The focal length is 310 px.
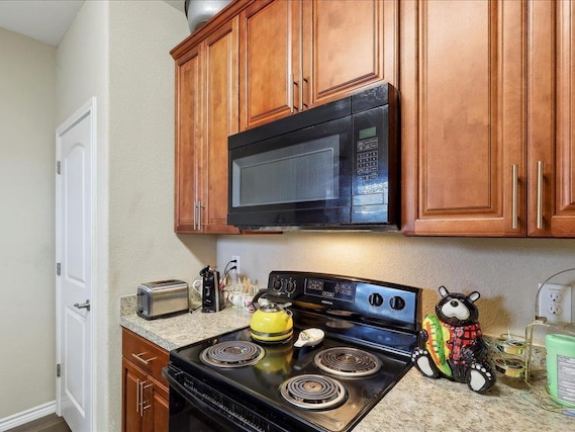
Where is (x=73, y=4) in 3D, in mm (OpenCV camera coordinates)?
(-1297, -1278, 1859)

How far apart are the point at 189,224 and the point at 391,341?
1.19m

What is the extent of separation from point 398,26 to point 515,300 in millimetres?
961

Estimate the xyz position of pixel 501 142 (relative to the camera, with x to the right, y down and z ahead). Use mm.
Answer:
(546, -188, 811)

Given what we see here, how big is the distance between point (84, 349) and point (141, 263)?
0.66m

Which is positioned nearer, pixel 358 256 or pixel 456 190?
pixel 456 190

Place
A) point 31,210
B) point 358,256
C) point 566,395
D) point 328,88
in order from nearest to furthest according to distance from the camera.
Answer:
point 566,395 < point 328,88 < point 358,256 < point 31,210

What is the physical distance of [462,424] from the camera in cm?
76

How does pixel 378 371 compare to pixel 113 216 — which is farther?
pixel 113 216

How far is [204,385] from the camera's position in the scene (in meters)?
1.03

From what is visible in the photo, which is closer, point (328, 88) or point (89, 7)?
point (328, 88)

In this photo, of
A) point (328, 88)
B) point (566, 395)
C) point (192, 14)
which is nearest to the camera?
point (566, 395)

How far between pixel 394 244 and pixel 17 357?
8.58 ft

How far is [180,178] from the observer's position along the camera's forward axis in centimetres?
185

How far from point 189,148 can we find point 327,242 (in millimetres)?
955

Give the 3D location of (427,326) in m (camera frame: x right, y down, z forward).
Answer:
(0.44, 0.35, 1.00)

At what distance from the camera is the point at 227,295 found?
1.86m

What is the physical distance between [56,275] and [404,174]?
8.28 ft

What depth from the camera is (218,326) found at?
150 centimetres

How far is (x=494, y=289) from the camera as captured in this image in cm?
109

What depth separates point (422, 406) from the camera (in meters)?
0.84

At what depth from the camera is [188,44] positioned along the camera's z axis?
175 cm

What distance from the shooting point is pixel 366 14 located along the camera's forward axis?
104cm
